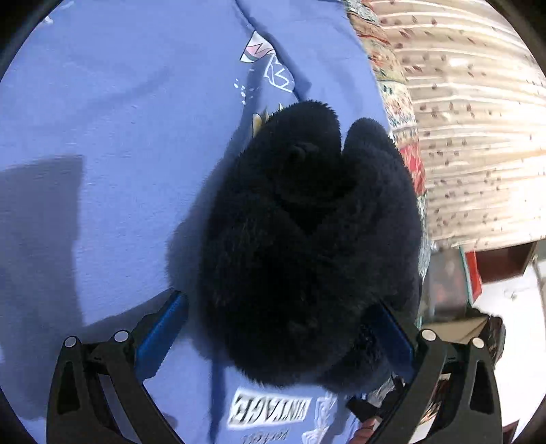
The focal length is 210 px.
Operator: What's the camera depth reading for the spot at <280, 80>?
Robot: 225 mm
Operator: Is the spot at <436, 181> less than 700 mm from the camera?
Robot: No
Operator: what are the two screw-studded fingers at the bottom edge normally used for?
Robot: gripping and picking things up
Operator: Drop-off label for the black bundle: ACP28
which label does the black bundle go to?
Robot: The black bundle goes to ACP28.
Operator: Please determine whether the spot at <170, 158> is closer to the camera than the spot at <399, 363>.
Robot: No
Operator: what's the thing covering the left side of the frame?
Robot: blue printed fabric, like a bedsheet
Operator: The blue printed bedsheet @ <102, 143>: more than 200 mm from the lens or not?
Robot: No
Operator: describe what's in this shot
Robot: A crumpled black, soft-looking bundle lies on a blue sheet with white print, with two dark gripper fingers at the bottom edge and blurry patterned and beige surfaces at the upper right.
